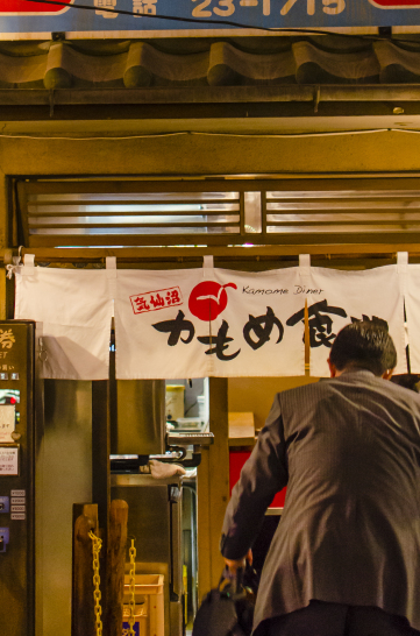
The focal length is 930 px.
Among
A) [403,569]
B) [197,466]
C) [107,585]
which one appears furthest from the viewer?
[197,466]

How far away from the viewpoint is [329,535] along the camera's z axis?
14.7 ft

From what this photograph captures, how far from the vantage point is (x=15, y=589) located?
21.1 ft

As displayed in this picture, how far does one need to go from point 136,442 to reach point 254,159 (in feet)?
8.73

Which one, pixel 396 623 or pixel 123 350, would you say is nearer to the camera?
pixel 396 623

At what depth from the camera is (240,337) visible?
6951mm

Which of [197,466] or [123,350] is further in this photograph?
[197,466]

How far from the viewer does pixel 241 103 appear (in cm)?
637

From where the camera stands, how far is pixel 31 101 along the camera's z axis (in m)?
6.26

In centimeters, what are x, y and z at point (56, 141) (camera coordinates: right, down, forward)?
(-123, -141, 731)

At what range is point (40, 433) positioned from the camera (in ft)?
21.7

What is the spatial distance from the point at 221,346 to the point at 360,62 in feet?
7.52

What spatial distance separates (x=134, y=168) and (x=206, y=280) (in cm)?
115

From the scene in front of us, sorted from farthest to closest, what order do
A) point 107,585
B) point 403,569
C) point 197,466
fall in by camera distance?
1. point 197,466
2. point 107,585
3. point 403,569

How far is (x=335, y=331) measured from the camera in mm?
6980

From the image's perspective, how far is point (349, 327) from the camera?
190 inches

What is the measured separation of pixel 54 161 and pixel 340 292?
98.2 inches

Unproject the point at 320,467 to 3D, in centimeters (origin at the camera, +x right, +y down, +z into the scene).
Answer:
(52, 70, 454)

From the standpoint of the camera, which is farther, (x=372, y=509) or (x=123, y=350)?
(x=123, y=350)

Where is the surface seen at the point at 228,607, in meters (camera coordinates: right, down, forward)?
(0.09, 1.42, 4.81)

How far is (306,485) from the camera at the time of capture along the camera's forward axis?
15.0 ft

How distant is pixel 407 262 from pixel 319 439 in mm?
3014

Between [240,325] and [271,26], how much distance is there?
2225mm
